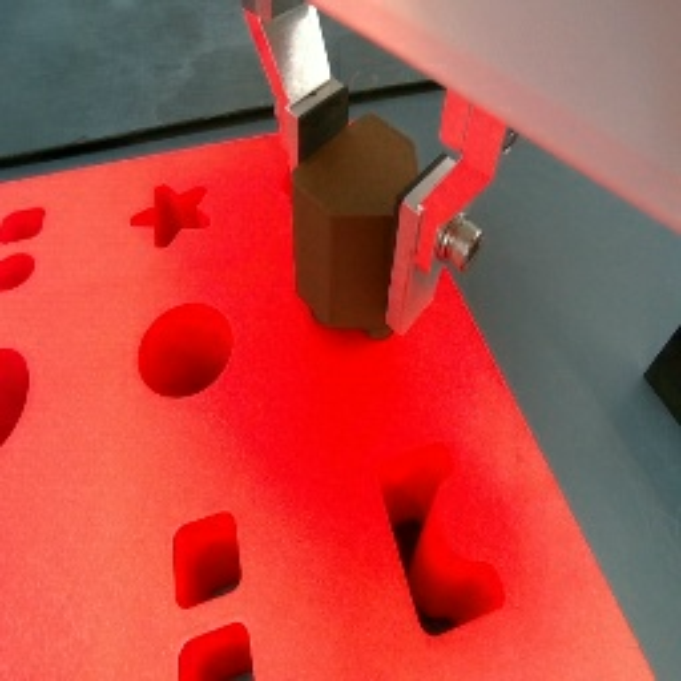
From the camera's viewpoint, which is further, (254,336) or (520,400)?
(520,400)

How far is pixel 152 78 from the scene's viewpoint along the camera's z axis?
1.010 ft

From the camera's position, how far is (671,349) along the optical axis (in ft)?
0.662

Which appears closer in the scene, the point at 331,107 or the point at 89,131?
the point at 331,107

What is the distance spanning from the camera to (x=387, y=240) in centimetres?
12.5

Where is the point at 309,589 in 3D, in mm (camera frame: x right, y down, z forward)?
(-6, 52, 118)

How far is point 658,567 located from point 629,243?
163 mm

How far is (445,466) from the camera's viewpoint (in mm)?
144

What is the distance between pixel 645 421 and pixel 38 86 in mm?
409

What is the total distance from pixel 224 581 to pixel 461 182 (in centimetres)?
13.2

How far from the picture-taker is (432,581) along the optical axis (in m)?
0.143

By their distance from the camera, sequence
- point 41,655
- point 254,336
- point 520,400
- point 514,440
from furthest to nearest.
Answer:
point 520,400
point 254,336
point 514,440
point 41,655

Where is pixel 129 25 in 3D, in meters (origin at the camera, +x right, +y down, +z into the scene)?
(-0.148, -0.174, 0.301)

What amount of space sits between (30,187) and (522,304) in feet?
0.880

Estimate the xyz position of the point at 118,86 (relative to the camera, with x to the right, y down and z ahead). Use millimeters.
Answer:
(-158, -142, 304)

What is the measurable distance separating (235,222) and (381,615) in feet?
0.462

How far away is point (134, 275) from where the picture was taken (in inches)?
7.01

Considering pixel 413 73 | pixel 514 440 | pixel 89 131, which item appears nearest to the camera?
pixel 514 440

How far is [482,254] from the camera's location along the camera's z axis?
261 mm

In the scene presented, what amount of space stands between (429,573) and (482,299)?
0.455ft

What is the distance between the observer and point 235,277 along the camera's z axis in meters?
0.178

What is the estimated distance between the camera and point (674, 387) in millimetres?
201

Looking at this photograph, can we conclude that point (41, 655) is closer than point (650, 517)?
Yes
